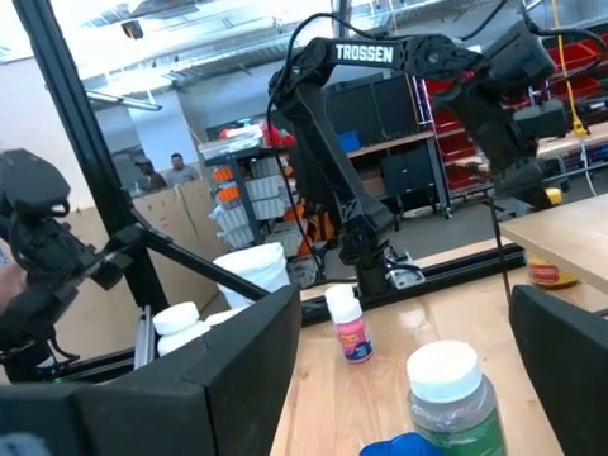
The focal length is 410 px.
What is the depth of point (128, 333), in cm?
246.4
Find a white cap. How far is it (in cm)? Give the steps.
Location: (443, 367)
Edge pixels: (410, 378), (478, 365)
Apparent size = sqrt((478 - 410)^2 + (378 - 365)^2) = 69 px
Actual size: about 4.7 cm
Depth = focal length * actual size / apparent size = 410 * 4.7 / 69 = 27.9 cm
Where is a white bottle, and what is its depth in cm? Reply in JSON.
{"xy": [179, 324], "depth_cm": 49.4}
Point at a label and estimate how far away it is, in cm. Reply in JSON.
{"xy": [361, 52], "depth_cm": 57.4}
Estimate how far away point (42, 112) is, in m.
2.390
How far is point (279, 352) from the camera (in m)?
0.086
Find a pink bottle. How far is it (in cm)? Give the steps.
Location: (342, 303)
Edge pixels: (337, 285), (362, 361)
Apparent size = sqrt((362 - 337)^2 + (361 - 285)^2) = 80 px
Actual size: about 10.7 cm
Depth = focal length * actual size / apparent size = 410 * 10.7 / 80 = 54.8 cm
